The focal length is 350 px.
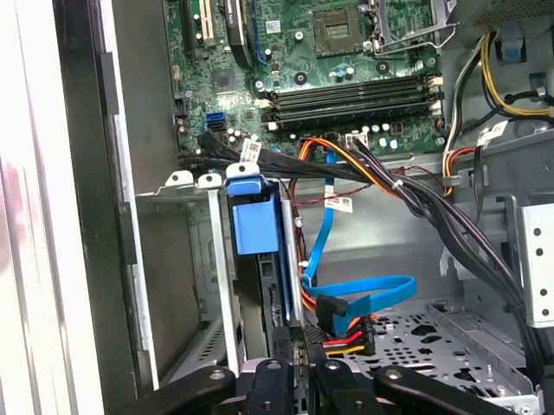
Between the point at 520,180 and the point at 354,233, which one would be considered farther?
the point at 354,233

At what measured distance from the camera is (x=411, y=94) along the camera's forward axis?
0.30 meters

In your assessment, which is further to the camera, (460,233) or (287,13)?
(287,13)

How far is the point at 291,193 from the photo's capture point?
0.869 ft

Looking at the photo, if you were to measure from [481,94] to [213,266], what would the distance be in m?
0.30

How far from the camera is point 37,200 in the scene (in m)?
0.35

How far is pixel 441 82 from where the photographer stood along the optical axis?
11.47 inches

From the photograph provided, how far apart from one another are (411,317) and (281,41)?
282 millimetres

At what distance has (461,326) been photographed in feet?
0.93

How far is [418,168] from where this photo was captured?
1.025ft

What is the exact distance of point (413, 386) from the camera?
0.10 m

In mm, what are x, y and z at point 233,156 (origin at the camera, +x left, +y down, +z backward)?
(31, -41, -258)

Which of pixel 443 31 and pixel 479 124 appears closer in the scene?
pixel 443 31

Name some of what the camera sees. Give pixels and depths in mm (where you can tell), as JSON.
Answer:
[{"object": "disk", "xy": [256, 222], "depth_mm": 180}, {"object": "flat blue cable", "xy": [363, 284]}]

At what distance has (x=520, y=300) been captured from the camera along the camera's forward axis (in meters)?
0.20

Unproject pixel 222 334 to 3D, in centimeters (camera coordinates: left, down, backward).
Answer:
(4.3, 9.9, -27.6)

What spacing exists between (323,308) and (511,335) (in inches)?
7.49

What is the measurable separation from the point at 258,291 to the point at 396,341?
0.15 meters
